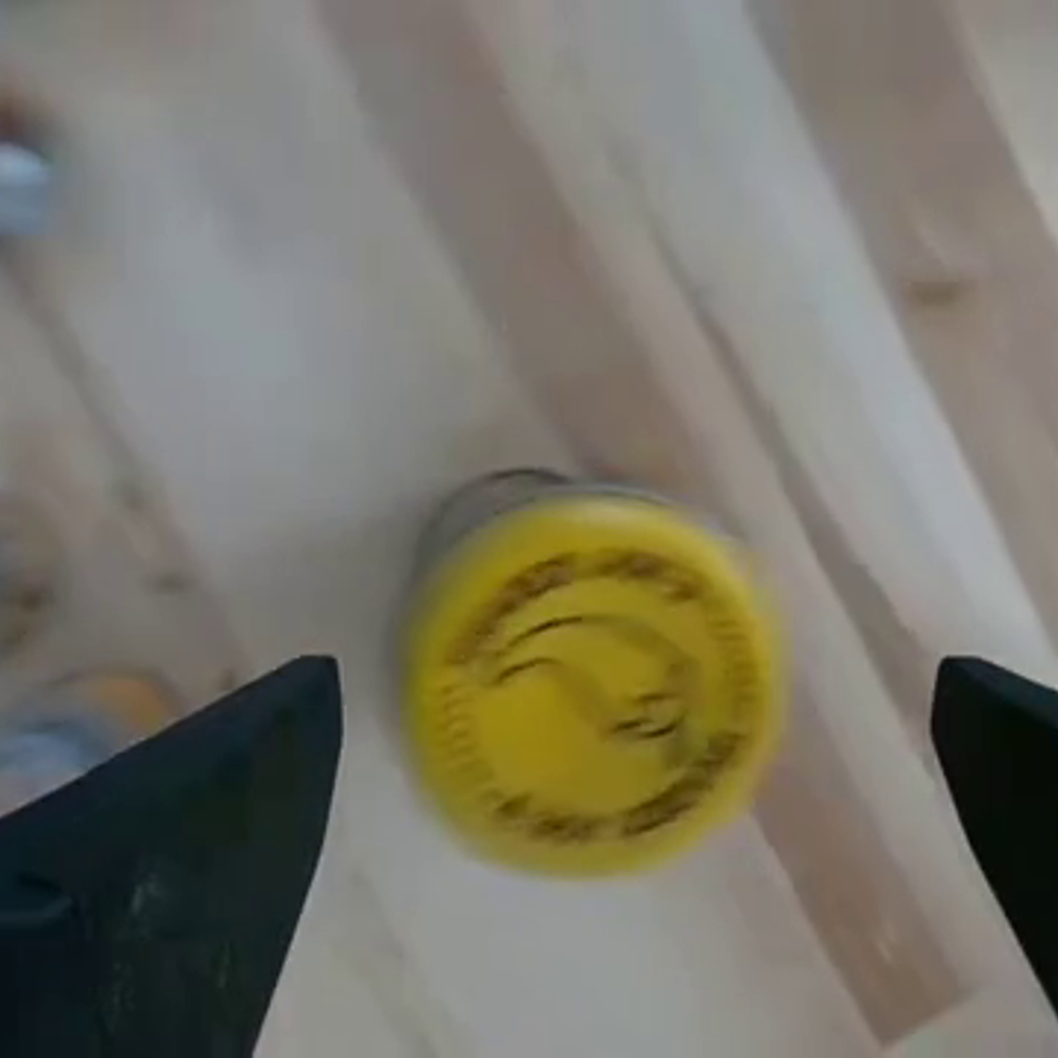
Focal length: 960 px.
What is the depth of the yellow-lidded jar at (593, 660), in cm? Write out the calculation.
True size ~ 4.8 cm
Edge pixels: (593, 492), (593, 877)
Size in pixels = 877 - 492 = 385 px
Distance from the camera = focal length * true size / size in pixels = 960 * 4.8 / 385 = 12.0 cm
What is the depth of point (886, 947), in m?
0.243
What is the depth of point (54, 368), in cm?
20.8
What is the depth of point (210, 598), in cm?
21.7
